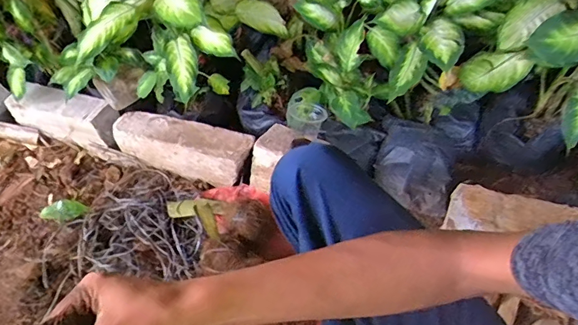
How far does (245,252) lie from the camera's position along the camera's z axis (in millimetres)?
795

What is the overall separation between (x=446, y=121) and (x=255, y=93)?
0.41 meters

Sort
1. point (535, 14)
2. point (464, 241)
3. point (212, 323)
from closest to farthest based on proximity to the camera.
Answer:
point (212, 323) < point (464, 241) < point (535, 14)

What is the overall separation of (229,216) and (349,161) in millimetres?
399

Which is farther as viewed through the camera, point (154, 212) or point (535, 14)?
point (154, 212)

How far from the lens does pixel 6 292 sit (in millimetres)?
859

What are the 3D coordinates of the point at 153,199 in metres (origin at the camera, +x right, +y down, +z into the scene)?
(-0.289, 0.079, 0.928)

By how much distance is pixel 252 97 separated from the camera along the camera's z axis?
94.1 cm

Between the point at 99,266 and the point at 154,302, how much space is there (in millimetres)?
570

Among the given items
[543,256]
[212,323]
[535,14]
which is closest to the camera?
[543,256]

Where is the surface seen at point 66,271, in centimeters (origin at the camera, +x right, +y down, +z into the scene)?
(-44.0, 21.5, 86.4)

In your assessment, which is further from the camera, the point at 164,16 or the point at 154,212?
the point at 154,212

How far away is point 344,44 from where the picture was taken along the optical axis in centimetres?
81.5

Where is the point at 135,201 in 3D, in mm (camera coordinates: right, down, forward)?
(-323, 81, 920)

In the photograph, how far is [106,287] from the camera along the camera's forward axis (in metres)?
0.35

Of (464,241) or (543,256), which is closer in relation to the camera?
(543,256)

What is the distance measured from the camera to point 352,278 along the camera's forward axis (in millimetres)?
382

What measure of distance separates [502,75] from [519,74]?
27 mm

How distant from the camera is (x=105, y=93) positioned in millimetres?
934

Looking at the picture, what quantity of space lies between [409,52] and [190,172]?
1.695 feet

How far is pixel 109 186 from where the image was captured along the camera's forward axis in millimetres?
961

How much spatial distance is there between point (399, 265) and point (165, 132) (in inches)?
25.41

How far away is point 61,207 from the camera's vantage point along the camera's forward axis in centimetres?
94.3
